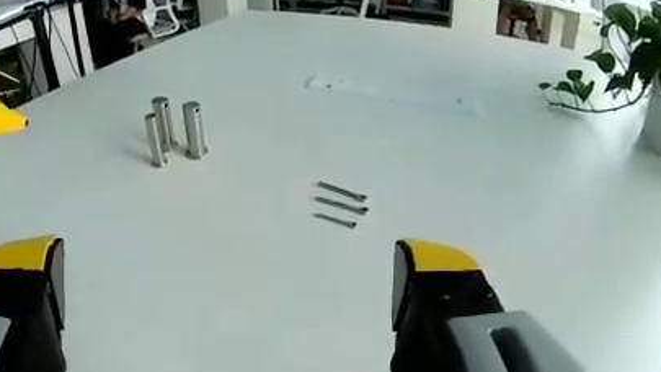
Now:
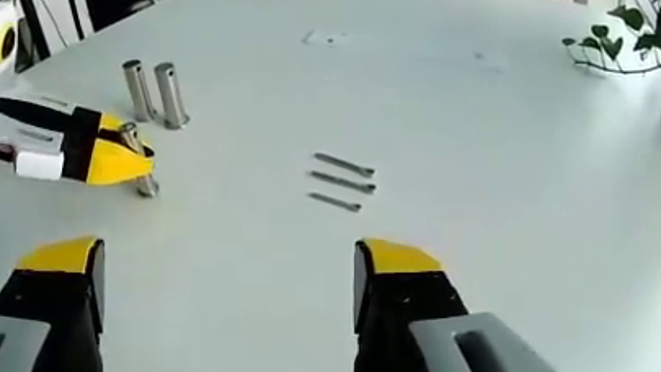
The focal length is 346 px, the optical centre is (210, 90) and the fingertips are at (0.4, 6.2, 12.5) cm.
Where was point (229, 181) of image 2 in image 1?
[245, 205]
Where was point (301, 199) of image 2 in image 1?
[306, 220]
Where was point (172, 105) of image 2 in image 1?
[195, 138]
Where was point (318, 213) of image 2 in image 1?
[321, 231]
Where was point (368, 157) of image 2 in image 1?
[361, 185]
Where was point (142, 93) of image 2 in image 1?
[167, 126]
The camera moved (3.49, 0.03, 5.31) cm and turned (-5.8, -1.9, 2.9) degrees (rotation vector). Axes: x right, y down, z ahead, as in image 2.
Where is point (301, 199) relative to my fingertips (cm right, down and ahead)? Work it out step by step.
Match in image 1: (306, 220)
Lens distortion: too large to triangulate
Depth ≈ 23.9 cm
Right of the camera ≈ 6.6 cm
Down from the camera ≈ 8.0 cm
Offset = (right, down, depth) - fingertips = (6.6, 8.0, 23.9) - (0.4, 6.2, 12.5) = (6.2, 1.8, 11.4) cm
Is that point where the fingertips would close? no
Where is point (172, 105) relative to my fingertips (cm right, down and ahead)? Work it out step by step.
Match in image 1: (195, 138)
Lens distortion: small
Corrected for the turn = (195, 138) rotated by (5.8, 1.9, -2.9) degrees = (208, 103)
Parallax in x = 208 - 172 = 36 px
Pixels from centre = 208 - 210 = -2 px
Depth = (focal length · move right - pixels from centre · move ahead) / parallax = (346 · 3.49 - (-2) · 5.31) / 36 = (1207.54 - (-10.62)) / 36 = 1218.16 / 36 = 33.8 cm
Right of the camera = (x - centre x) · depth / focal length = (172 - 210) · 33.8 / 346 = -3.7 cm
Down from the camera = (y - centre y) · depth / focal length = (105 - 90) · 33.8 / 346 = 1.5 cm
Offset = (right, down, depth) - fingertips = (-3.7, 1.5, 33.8) - (0.4, 6.2, 12.5) = (-4.1, -4.7, 21.3) cm
Is that point where the fingertips would close? no
